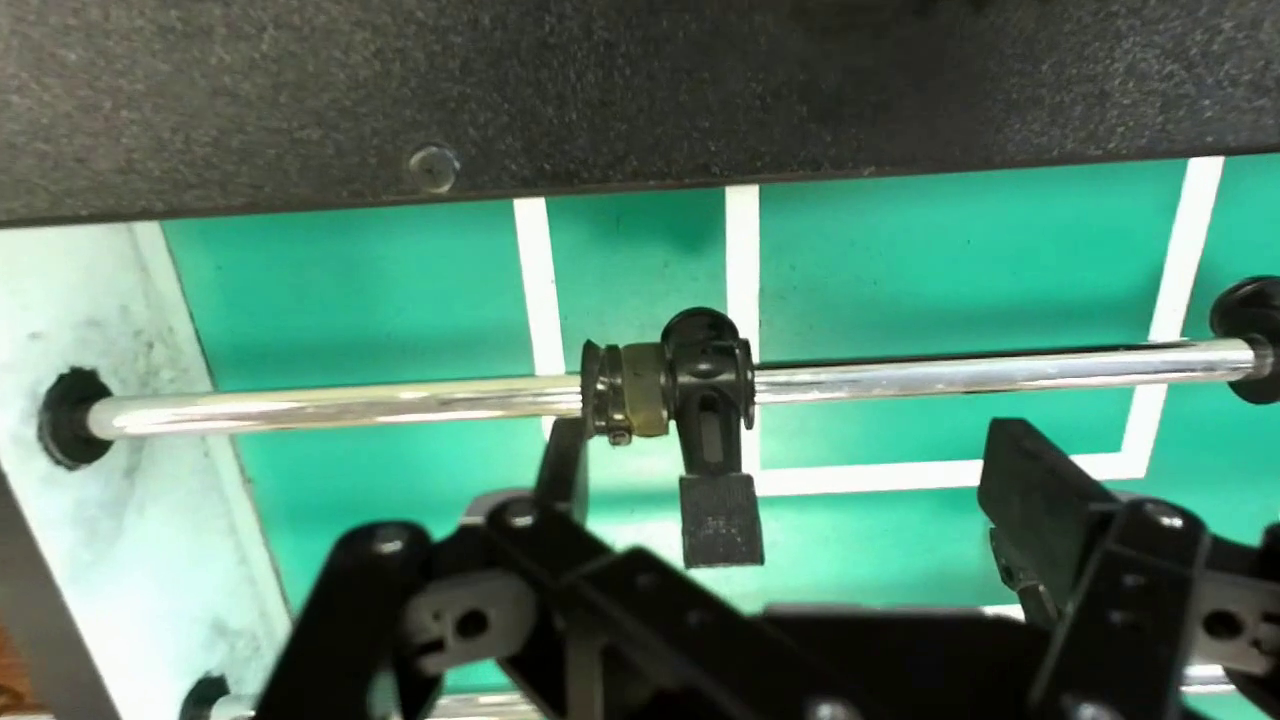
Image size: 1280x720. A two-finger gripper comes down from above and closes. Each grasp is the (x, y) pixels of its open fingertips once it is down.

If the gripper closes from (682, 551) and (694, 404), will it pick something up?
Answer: Yes

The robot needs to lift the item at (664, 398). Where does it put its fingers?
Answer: [[610, 479], [817, 462]]

